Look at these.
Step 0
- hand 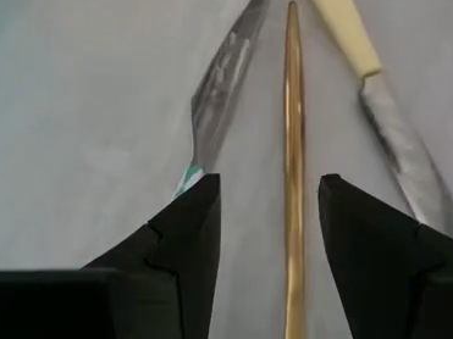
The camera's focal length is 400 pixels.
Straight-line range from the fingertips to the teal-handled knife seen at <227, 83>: 0.074 m.
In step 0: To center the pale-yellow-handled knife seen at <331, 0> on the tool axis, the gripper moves 0.037 m to the right and 0.046 m up.
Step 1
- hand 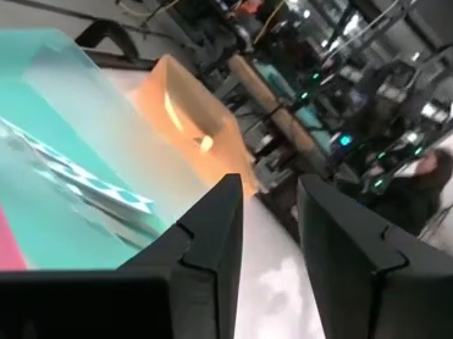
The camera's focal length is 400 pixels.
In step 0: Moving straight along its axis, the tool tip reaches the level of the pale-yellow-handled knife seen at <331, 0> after 0.104 m.
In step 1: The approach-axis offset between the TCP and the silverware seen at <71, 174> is 0.233 m.
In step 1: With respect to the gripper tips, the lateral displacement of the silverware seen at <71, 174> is 0.162 m to the left.
